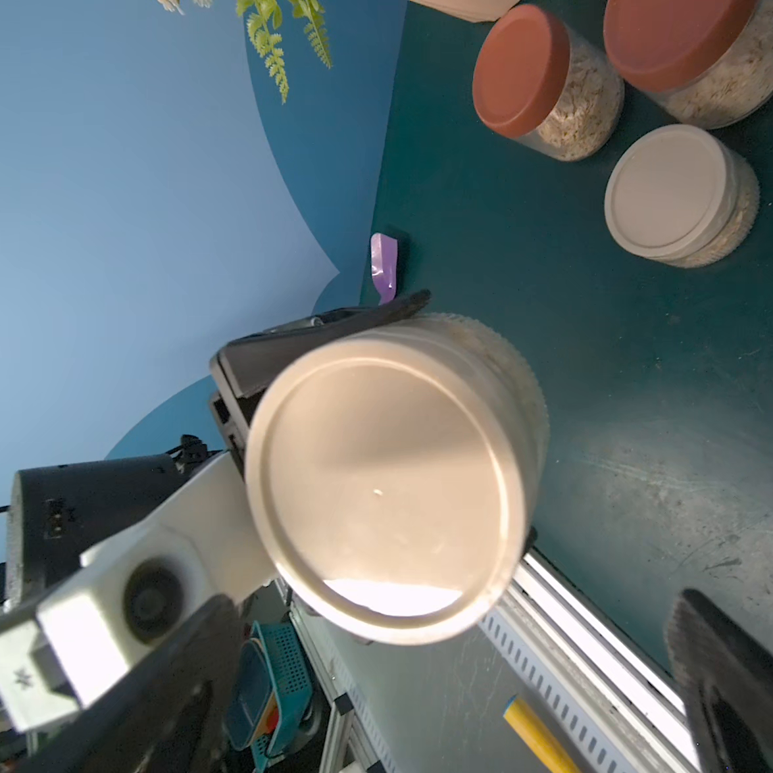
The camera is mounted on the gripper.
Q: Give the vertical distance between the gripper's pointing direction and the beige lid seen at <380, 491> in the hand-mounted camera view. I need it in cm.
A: Up 0.8 cm.
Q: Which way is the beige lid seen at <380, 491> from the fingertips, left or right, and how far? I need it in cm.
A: Left 1.7 cm.
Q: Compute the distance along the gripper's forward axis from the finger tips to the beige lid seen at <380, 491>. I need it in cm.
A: 2.9 cm.
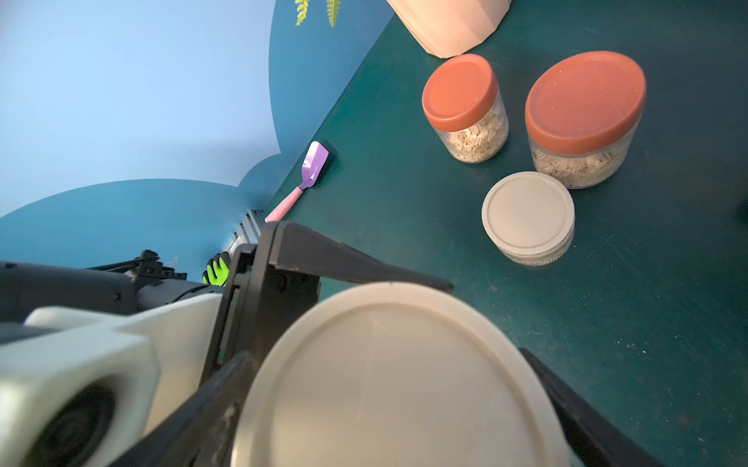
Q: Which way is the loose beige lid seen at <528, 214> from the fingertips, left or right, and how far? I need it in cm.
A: Right 14.8 cm.
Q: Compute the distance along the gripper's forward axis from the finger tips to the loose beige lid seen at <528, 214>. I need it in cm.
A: 16.8 cm.
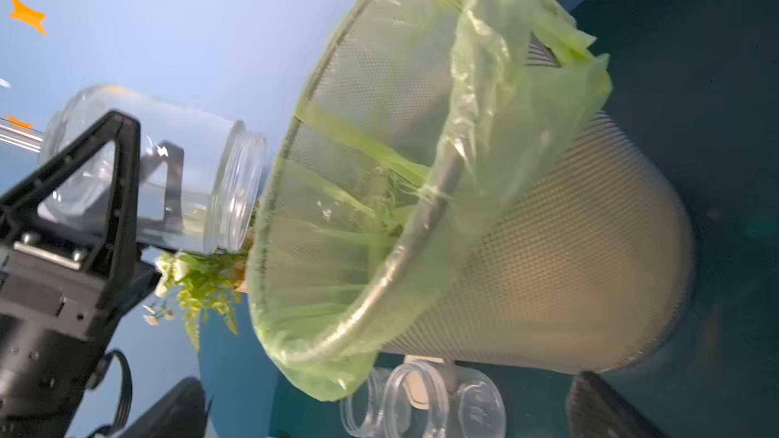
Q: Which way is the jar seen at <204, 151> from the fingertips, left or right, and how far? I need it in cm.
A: Left 10.0 cm.
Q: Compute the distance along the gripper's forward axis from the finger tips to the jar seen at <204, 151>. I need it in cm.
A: 13.2 cm.
